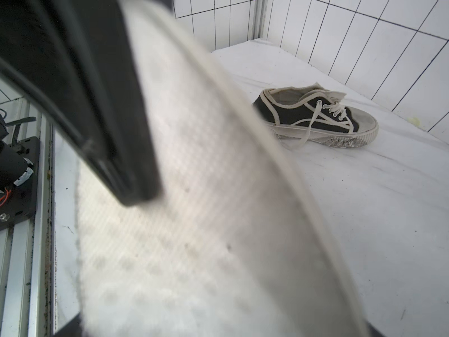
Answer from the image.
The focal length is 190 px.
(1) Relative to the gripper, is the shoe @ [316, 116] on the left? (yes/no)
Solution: no
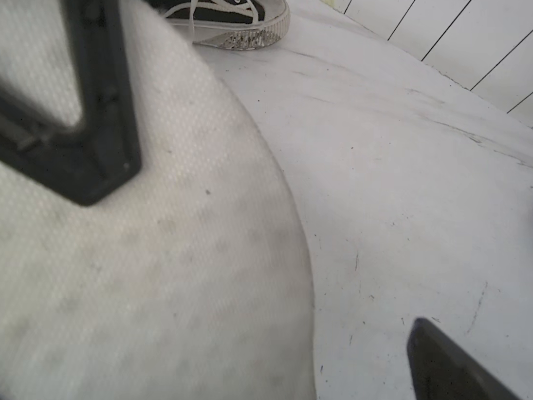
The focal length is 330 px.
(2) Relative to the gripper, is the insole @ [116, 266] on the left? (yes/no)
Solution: yes
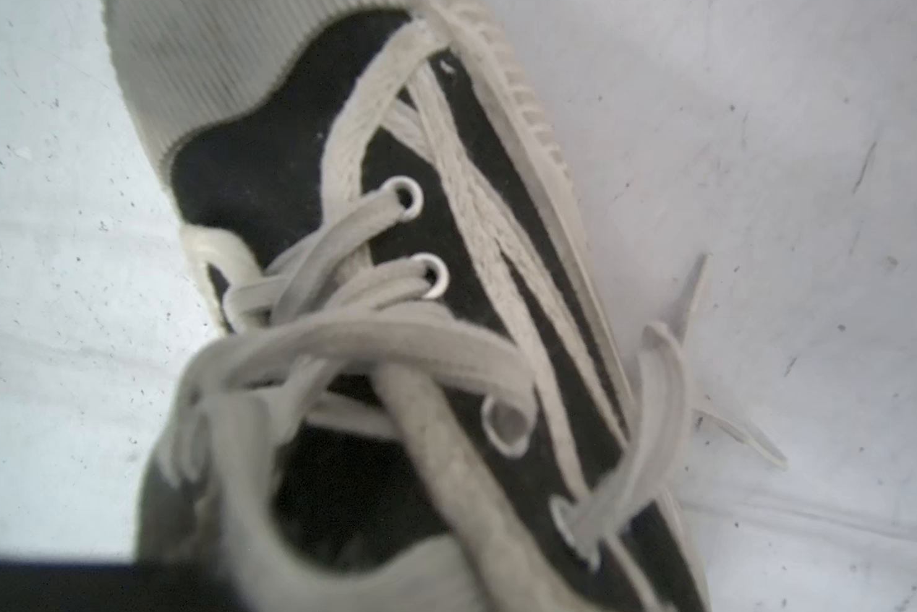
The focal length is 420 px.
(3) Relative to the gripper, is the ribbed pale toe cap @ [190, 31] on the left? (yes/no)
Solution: yes
